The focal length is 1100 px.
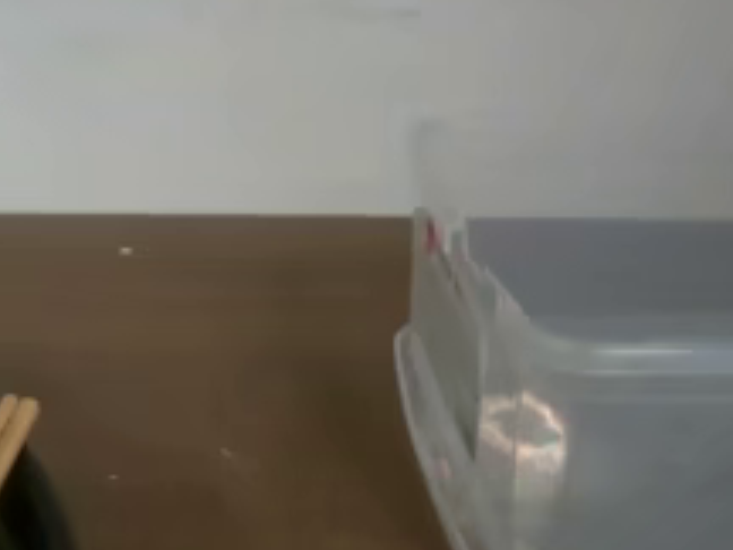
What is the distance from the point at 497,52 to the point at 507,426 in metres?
0.320

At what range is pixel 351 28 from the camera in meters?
0.587

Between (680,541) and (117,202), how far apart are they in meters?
0.381

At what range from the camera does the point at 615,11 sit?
0.598 m

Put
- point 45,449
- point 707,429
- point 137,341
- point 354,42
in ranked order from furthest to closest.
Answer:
point 354,42 > point 137,341 > point 45,449 > point 707,429

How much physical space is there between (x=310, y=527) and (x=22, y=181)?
1.034ft

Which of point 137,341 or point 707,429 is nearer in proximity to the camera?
point 707,429

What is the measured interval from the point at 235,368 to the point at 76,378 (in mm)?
70

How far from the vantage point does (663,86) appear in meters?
0.619

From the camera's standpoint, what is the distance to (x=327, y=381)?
0.474 m

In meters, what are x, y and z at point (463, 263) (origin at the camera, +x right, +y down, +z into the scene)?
(0.027, -0.003, 0.349)

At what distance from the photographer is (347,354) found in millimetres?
496

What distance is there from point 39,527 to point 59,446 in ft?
0.261

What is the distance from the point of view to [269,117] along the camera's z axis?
23.79 inches

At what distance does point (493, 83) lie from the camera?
60.8 cm

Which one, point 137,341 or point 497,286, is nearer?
point 497,286

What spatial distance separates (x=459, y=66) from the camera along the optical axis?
1.977 ft

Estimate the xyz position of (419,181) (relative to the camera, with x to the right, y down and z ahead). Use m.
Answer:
(0.016, -0.033, 0.405)

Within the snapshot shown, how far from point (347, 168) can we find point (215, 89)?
8.6 cm

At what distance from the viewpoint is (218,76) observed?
59.0 centimetres

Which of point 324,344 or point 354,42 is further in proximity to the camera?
point 354,42

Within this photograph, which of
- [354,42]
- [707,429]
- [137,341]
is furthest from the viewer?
[354,42]

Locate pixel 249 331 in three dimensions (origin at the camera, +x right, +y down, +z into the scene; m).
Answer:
(-0.055, 0.026, 0.509)
